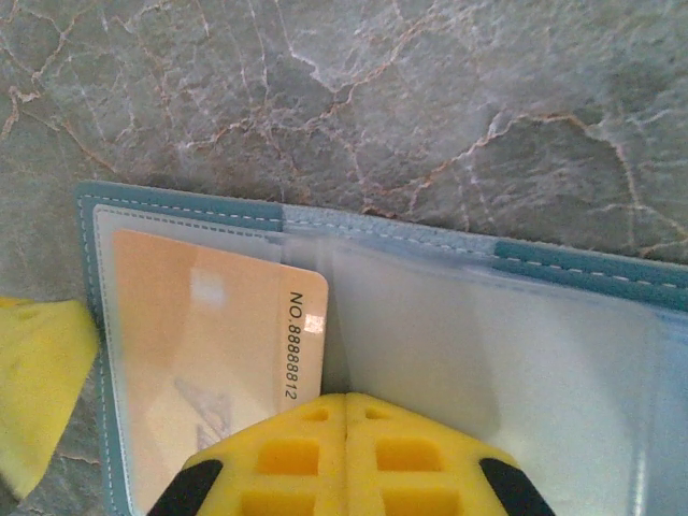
Subtracting the depth of point 468,467 from that of point 81,48 gives 4.5 centimeters.
The distance separating point 178,304 and point 599,212 is roughly 8.9 centimeters.
In camera coordinates, point 82,128 has a depth of 11.4 centimeters.
In this photo, of point 599,212 and point 87,433, the one closer to the camera is point 599,212.
The distance between the lens and point 470,470 is 6.1 centimeters.
Between point 81,48 and point 468,467, the distance is 12.9 centimeters.
The distance from the camera to point 178,304 is 10.0 centimeters.
Point 470,470 lies at a distance from point 82,128 of about 12.4 centimeters.
